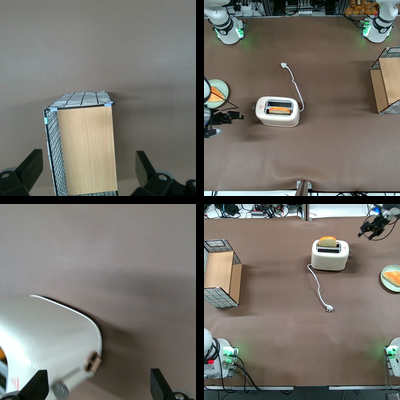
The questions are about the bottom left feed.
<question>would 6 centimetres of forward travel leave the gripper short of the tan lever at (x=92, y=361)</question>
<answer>Yes.</answer>
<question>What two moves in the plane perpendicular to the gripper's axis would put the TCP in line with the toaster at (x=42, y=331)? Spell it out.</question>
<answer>Nine centimetres left, one centimetre up.</answer>
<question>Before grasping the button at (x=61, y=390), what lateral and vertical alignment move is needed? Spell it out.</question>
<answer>Six centimetres left, six centimetres down.</answer>
